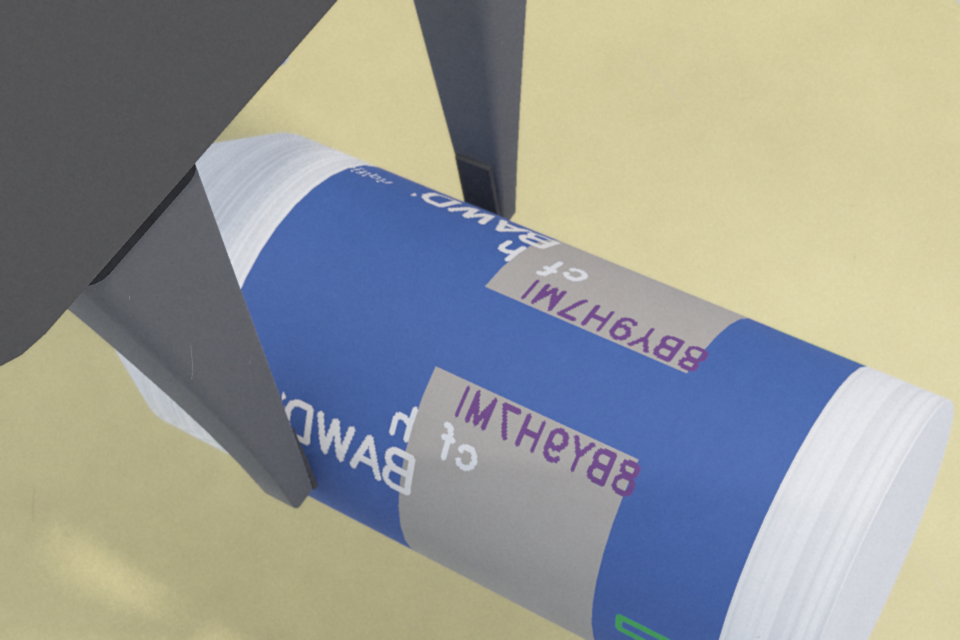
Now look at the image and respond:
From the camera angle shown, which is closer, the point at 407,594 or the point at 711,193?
the point at 407,594

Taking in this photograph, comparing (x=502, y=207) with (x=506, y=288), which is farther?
(x=502, y=207)

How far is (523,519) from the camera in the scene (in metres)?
0.264

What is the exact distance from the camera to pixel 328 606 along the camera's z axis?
0.395 metres

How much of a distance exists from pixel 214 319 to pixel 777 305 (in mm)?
227

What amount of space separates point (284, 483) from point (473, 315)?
45 millimetres

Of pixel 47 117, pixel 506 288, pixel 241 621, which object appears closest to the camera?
pixel 47 117

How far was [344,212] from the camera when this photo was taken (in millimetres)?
290

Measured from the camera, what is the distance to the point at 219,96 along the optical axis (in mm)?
200

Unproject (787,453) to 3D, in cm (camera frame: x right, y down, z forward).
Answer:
(4.9, 2.1, 24.9)

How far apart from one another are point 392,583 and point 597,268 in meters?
0.144

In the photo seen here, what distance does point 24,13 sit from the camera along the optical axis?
16.5 centimetres

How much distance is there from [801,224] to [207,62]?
0.266m

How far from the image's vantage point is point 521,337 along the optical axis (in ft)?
0.881

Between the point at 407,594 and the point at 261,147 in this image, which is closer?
the point at 261,147

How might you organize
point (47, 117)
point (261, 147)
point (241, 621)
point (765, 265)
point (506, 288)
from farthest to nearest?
point (765, 265) > point (241, 621) > point (261, 147) > point (506, 288) > point (47, 117)

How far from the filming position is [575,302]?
10.73 inches

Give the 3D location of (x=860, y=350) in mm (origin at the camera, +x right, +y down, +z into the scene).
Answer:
(101, 8, 419)

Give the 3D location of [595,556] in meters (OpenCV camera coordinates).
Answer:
(0.019, 0.039, 0.259)

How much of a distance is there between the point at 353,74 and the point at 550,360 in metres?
0.204

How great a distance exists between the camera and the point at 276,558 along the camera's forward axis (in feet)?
1.311

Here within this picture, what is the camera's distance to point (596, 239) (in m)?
0.430

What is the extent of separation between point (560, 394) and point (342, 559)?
153mm
